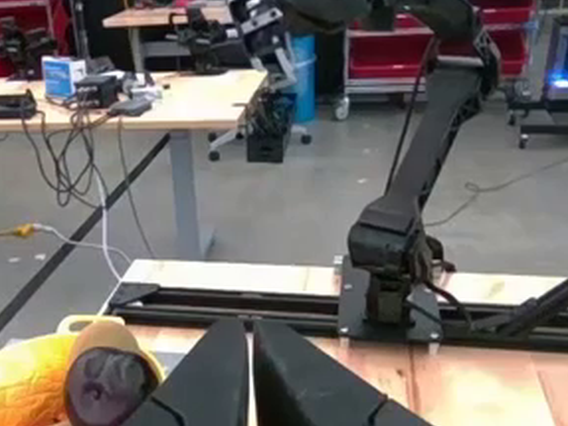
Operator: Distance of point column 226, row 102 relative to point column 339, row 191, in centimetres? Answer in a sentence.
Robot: Point column 226, row 102 lies at a distance from point column 339, row 191 of about 134.6 centimetres.
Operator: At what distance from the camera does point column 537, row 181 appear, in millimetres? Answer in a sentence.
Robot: Point column 537, row 181 appears at a camera distance of 3532 millimetres.
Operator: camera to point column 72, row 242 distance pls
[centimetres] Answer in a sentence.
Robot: The z-distance from the camera to point column 72, row 242 is 297.6 centimetres.
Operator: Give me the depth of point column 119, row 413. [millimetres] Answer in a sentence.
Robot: Along the camera's viewing axis, point column 119, row 413 is 352 millimetres out.
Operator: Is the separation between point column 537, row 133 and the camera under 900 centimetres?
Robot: Yes.
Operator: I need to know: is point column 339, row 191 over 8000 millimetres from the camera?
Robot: No.
